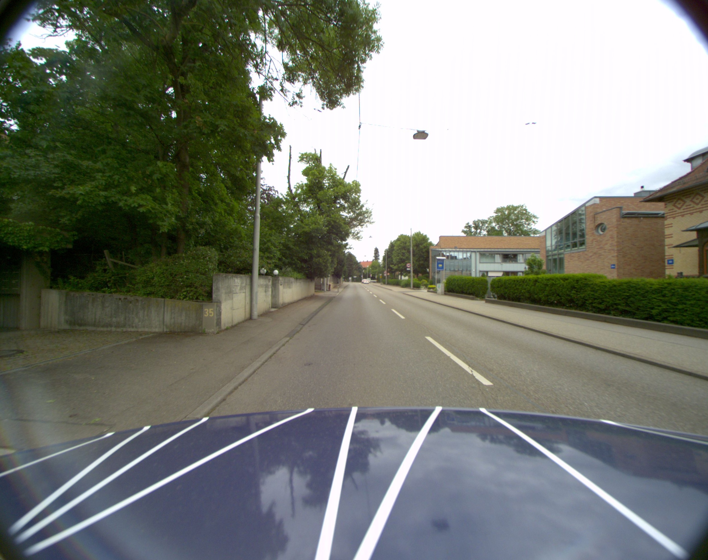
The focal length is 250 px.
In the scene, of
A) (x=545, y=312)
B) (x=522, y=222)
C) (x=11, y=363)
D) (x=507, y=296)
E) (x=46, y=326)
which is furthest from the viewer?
(x=522, y=222)

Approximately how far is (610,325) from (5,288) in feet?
58.5

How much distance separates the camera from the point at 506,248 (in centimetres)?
4140

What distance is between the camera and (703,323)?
6448 mm

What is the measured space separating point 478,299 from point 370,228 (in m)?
9.97

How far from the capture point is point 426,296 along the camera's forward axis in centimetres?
2259

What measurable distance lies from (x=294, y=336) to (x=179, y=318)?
3.05m

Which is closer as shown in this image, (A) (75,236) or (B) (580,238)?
(A) (75,236)

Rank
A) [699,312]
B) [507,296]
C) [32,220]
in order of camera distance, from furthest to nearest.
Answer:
[507,296], [32,220], [699,312]

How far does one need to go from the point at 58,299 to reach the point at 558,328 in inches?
584

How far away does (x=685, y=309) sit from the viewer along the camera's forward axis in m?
6.72

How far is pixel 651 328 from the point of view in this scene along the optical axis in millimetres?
7042

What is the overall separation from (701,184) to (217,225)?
78.7 feet

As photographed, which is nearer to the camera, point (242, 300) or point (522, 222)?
point (242, 300)

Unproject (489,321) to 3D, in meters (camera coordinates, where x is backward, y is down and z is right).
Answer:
(-9.83, 1.53, 5.31)

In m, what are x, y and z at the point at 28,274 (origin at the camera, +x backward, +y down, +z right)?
(-6.69, -0.23, -8.80)

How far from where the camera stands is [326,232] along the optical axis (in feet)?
57.8

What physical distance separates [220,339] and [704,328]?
41.2 feet

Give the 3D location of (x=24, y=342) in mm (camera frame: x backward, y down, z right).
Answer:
(-5978, 1427, -7946)

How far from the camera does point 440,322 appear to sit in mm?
9254

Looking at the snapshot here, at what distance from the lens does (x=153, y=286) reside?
21.3ft

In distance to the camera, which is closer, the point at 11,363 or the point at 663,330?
the point at 11,363

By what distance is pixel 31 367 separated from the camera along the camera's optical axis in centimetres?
452
